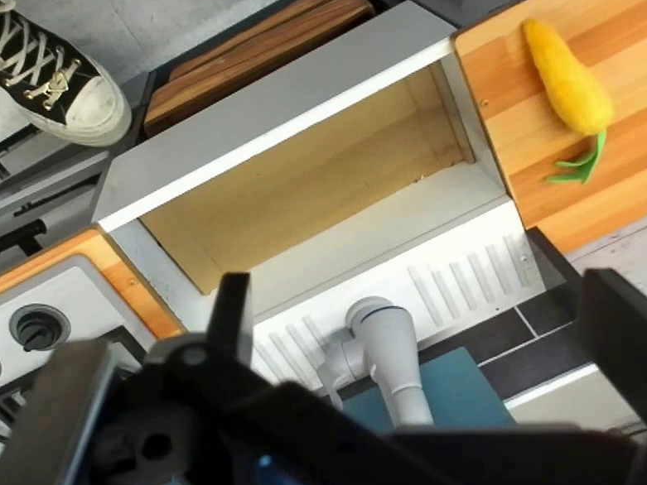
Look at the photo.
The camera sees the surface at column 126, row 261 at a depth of 53.4 cm.
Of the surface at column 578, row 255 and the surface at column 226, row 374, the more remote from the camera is the surface at column 578, row 255.
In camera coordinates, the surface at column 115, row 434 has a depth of 10.7 cm.
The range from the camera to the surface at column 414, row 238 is 57.5 cm.
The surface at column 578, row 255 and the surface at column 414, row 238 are 15.6 cm apart.
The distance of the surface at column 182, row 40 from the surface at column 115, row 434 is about 96.4 cm.
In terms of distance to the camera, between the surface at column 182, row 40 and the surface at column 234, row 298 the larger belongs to the surface at column 182, row 40.
